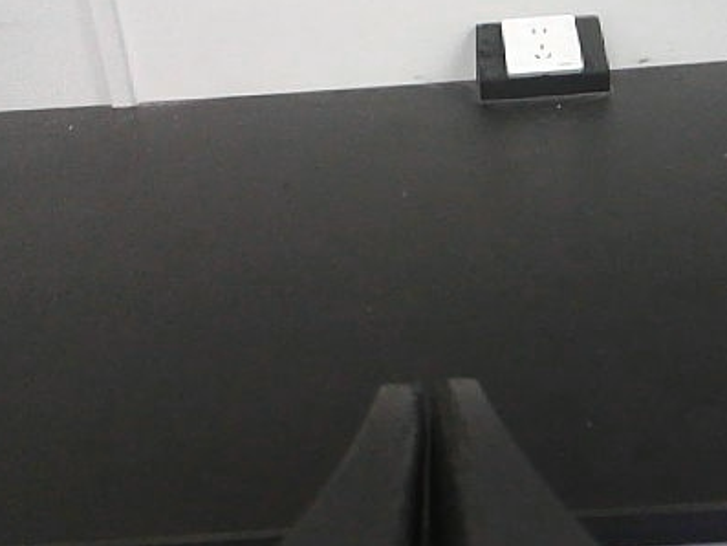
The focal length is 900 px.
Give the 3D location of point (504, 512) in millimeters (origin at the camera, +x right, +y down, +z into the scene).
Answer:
(13, 22, 84)

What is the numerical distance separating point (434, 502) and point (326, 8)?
100.0cm

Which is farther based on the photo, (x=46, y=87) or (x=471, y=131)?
(x=46, y=87)

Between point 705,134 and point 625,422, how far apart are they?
0.453 meters

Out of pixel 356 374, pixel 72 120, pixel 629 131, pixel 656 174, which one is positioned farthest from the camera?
pixel 72 120

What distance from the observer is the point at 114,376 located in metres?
0.568

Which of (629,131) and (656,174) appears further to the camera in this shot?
(629,131)

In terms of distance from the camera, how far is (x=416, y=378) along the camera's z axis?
0.530 m

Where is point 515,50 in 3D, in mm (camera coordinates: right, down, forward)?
(172, -253, 998)

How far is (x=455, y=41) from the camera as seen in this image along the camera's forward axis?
1054 millimetres

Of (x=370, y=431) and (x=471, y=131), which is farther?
(x=471, y=131)

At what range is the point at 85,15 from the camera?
105.4 centimetres

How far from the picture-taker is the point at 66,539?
44.9 centimetres

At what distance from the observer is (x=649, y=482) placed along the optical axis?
434 mm

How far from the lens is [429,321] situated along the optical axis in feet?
1.922

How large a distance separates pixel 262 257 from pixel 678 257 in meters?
0.307

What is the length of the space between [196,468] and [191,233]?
299 millimetres

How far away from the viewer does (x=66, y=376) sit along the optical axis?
57.4 cm

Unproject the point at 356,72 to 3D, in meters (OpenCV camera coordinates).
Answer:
(-0.009, -0.243, 1.077)

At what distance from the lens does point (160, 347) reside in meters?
0.593

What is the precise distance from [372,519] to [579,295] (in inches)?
20.88

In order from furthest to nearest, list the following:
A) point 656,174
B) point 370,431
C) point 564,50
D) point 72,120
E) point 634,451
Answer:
point 72,120 → point 564,50 → point 656,174 → point 634,451 → point 370,431

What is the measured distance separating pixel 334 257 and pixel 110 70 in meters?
0.532
